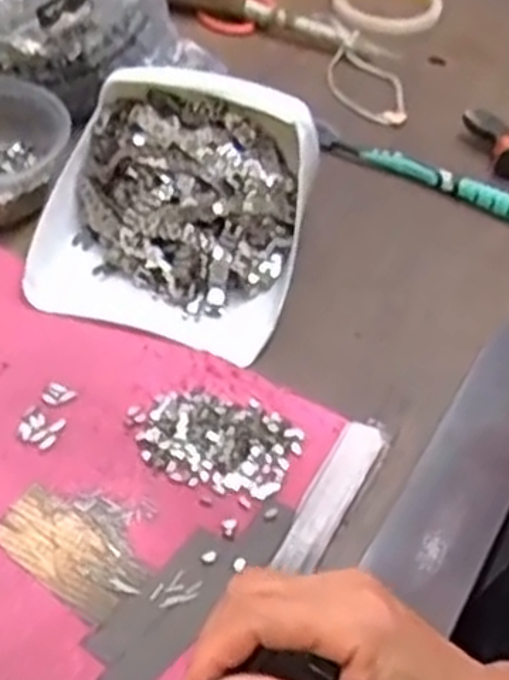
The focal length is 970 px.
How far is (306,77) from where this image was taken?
777 millimetres

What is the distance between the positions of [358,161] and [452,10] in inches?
10.62

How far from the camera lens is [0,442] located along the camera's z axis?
0.496 meters

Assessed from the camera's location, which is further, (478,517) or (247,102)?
(247,102)

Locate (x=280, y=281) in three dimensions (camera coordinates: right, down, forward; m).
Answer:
(0.015, -0.035, 0.582)

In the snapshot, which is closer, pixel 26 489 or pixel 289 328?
pixel 26 489

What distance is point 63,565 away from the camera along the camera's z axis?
45.7 centimetres

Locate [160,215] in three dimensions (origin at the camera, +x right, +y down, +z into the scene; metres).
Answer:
(-0.057, -0.076, 0.582)

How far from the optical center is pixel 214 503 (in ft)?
1.587

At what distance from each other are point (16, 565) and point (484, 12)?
2.131 ft

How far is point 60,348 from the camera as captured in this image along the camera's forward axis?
54.1 centimetres

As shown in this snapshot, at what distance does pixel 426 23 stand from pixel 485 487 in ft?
1.639

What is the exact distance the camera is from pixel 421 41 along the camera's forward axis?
89.0cm

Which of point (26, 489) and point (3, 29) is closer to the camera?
point (26, 489)

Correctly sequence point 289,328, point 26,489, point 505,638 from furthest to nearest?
point 505,638 → point 289,328 → point 26,489

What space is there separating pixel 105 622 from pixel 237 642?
0.081 meters

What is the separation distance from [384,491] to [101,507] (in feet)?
0.477

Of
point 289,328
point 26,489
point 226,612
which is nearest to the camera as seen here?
point 226,612

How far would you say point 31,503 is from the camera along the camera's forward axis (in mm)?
475

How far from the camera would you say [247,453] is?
499mm

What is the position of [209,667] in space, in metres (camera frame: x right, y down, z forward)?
(-0.018, 0.125, 0.389)

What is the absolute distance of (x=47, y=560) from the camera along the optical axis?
458 mm

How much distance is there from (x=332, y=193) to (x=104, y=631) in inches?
13.52
